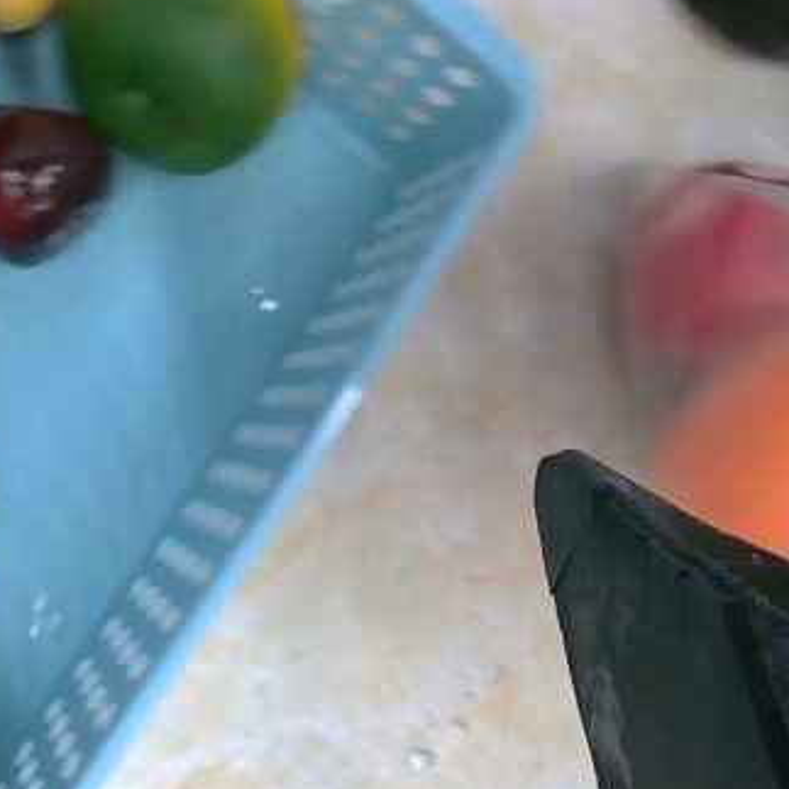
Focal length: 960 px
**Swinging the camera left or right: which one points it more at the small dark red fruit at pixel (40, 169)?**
left

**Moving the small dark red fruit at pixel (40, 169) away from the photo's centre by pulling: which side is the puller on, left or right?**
left

